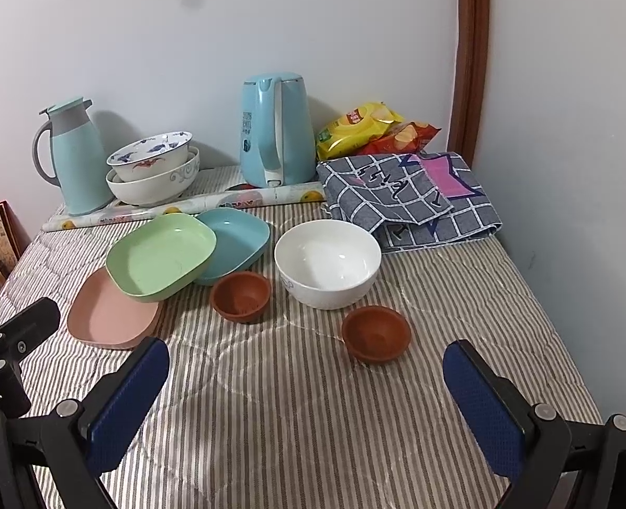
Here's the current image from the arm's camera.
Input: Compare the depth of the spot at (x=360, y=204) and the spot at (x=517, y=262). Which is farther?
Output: the spot at (x=517, y=262)
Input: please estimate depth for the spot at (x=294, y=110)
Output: 508 mm
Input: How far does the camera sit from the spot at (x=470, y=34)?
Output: 510 mm
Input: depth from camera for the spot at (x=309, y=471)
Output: 239 mm
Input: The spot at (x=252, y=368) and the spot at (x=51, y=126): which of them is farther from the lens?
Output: the spot at (x=51, y=126)
